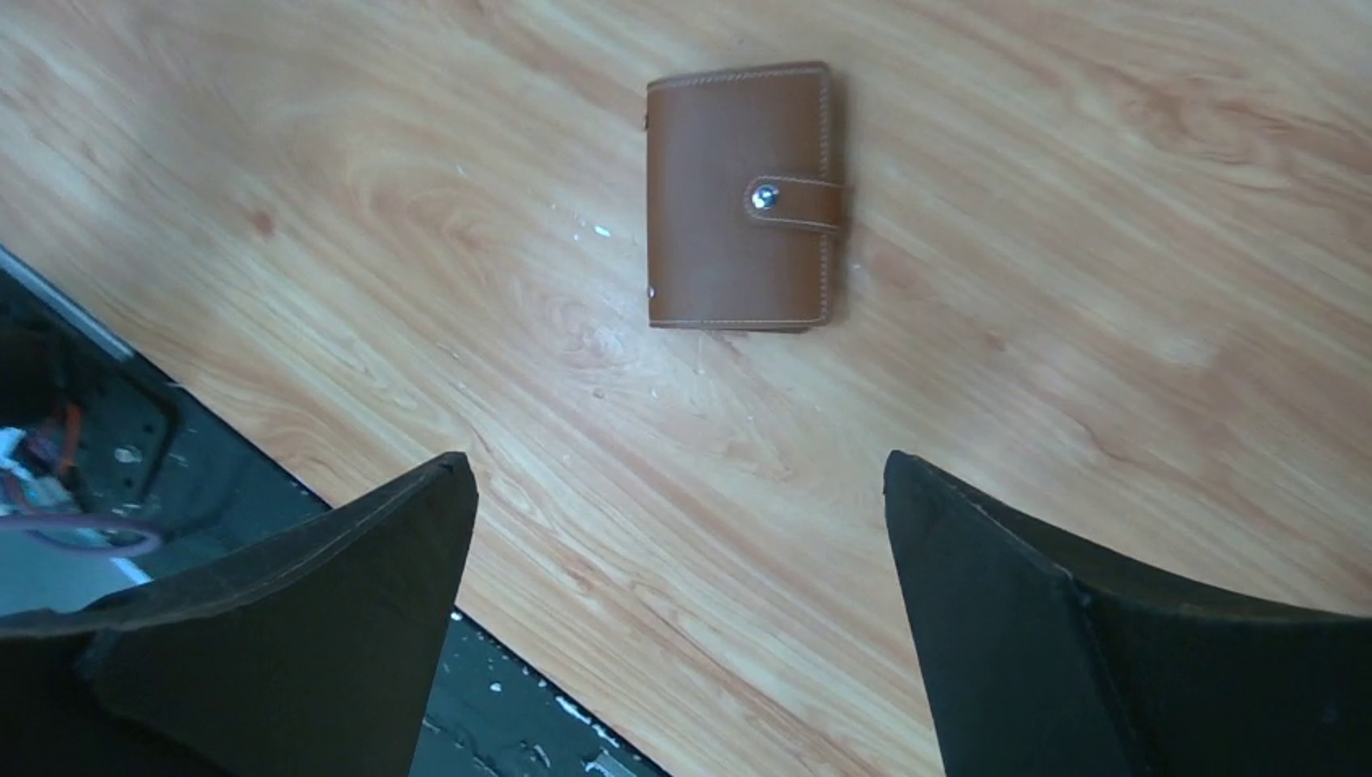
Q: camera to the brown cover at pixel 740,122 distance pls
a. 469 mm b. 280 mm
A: b.
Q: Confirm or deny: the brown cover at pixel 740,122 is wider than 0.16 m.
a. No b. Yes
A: a.
